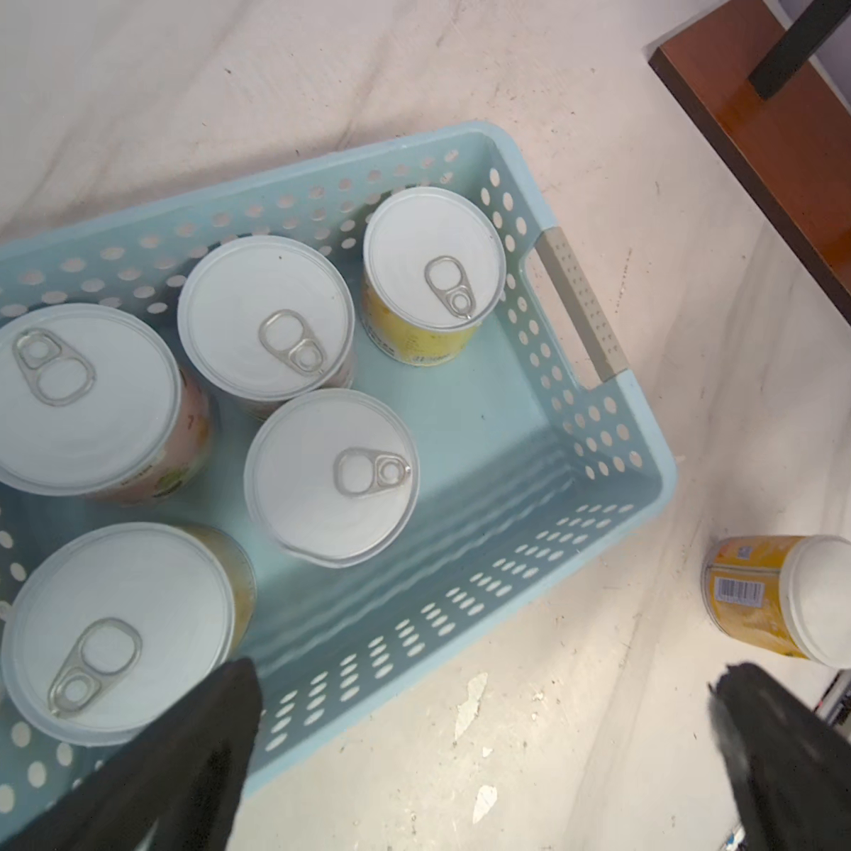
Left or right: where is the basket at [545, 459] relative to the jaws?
Right.

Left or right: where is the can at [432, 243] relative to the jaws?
Left.

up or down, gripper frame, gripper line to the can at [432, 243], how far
Up 5 cm.

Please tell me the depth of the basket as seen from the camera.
Roughly 31 cm.

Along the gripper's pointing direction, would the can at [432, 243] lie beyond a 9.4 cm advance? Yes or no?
Yes.

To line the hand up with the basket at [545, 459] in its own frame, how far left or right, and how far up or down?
Right 3 cm, then down 7 cm.

